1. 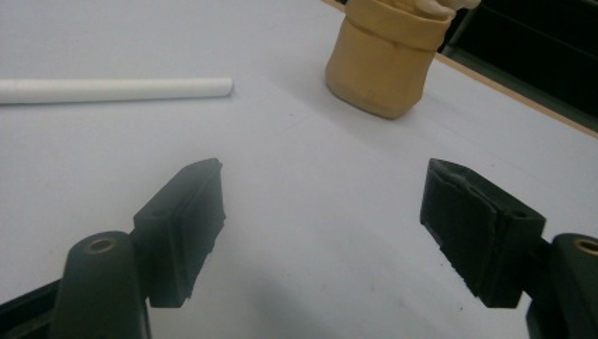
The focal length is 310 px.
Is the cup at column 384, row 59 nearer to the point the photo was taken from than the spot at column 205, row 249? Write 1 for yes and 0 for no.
0
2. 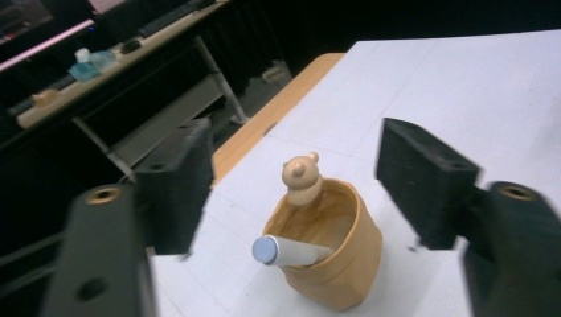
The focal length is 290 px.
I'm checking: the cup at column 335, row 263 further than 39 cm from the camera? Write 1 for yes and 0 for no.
0
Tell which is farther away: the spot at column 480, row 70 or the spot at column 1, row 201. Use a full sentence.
From the camera's viewpoint, the farther of the spot at column 480, row 70 and the spot at column 1, row 201 is the spot at column 1, row 201.
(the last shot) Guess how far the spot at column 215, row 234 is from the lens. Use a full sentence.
In camera coordinates, the spot at column 215, row 234 has a depth of 33.3 cm.
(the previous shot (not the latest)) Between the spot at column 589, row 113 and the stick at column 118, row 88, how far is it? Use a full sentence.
A straight line from the stick at column 118, row 88 to the spot at column 589, row 113 would be 177.2 cm long.
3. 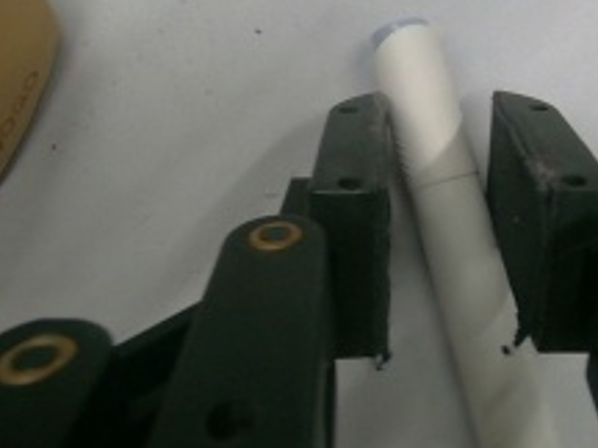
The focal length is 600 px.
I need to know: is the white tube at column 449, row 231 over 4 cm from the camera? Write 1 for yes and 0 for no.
1
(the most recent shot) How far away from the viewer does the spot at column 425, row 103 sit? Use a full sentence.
The distance between the camera and the spot at column 425, row 103 comes out to 9.0 cm.
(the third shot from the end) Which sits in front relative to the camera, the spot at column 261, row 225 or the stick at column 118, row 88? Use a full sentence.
Looking at the spot at column 261, row 225 and the stick at column 118, row 88, what sits nearer the lens is the spot at column 261, row 225.
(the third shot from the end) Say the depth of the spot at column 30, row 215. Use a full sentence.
The distance between the camera and the spot at column 30, row 215 comes out to 12.6 cm.
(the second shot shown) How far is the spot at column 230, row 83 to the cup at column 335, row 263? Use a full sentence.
Taking depth into account, the spot at column 230, row 83 and the cup at column 335, row 263 are 214.9 cm apart.
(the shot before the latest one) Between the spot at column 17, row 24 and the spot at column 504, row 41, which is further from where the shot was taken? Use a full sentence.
Between the spot at column 504, row 41 and the spot at column 17, row 24, the one lying at greater depth is the spot at column 17, row 24.
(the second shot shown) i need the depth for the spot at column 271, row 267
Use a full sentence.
The z-distance from the camera to the spot at column 271, row 267 is 27.3 cm.
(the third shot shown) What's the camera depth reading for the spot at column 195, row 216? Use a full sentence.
The depth of the spot at column 195, row 216 is 11.3 cm.
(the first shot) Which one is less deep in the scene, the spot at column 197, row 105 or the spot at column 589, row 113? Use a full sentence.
Of the spot at column 197, row 105 and the spot at column 589, row 113, nearest the camera position is the spot at column 197, row 105.
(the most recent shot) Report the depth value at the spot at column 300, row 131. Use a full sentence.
The camera is separated from the spot at column 300, row 131 by 11.0 cm.
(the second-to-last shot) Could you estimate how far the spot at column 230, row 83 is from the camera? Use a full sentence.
By my estimate, the spot at column 230, row 83 is 218.7 cm from the camera.
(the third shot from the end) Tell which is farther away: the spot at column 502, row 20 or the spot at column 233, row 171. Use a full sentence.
Of the pair the spot at column 502, row 20 and the spot at column 233, row 171, the one farther out is the spot at column 502, row 20.
